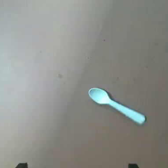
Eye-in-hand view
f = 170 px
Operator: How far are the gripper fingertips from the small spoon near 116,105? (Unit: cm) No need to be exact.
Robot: 27 centimetres
